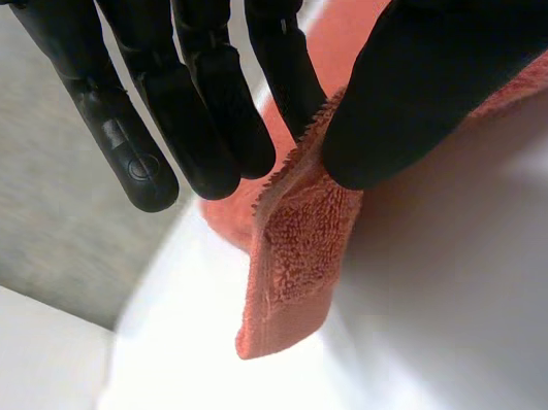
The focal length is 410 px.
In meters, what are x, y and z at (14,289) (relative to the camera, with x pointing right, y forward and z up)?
(-0.372, 0.563, -0.122)

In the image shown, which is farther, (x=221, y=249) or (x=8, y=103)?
(x=8, y=103)

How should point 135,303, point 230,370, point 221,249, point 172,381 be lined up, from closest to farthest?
point 230,370
point 172,381
point 221,249
point 135,303

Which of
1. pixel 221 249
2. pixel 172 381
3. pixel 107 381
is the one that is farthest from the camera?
pixel 107 381

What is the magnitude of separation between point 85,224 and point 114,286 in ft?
0.35

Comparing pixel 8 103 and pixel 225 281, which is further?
pixel 8 103

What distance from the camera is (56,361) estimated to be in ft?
1.54

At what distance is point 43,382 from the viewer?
427 millimetres

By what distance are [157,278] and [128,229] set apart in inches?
4.26

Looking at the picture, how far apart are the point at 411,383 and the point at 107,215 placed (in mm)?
526

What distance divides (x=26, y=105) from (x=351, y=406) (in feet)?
1.79

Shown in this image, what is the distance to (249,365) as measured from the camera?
23.4 cm

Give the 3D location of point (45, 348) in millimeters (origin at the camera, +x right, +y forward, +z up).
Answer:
(-277, 479, -175)

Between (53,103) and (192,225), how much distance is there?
9.80 inches

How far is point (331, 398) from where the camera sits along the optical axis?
16.9cm

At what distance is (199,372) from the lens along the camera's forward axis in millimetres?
284

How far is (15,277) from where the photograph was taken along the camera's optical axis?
0.56 meters

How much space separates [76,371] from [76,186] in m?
0.24

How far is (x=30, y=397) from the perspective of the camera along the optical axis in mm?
400

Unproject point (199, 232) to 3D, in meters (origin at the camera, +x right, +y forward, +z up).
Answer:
(-0.087, 0.469, -0.032)

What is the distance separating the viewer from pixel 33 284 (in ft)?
1.87

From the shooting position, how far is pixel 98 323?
0.61 meters

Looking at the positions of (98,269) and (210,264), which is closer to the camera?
(210,264)
